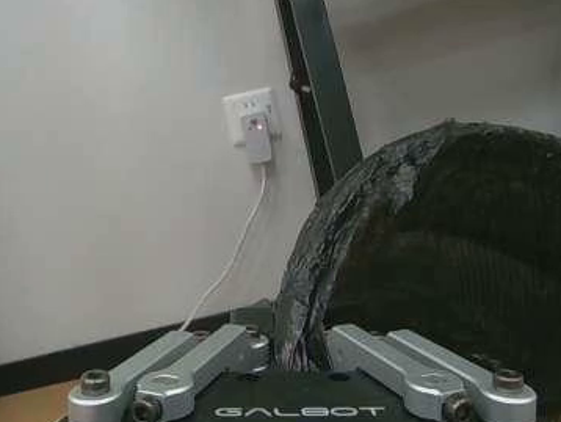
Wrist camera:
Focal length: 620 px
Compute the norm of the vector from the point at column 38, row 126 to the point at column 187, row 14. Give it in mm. Somewhere around 310 mm.
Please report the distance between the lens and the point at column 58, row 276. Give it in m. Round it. It's roughly 1.07 m from the lens.
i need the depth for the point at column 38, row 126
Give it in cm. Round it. 101 cm.
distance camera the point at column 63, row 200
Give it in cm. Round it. About 104 cm.
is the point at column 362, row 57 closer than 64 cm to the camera no
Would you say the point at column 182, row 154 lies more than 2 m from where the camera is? no
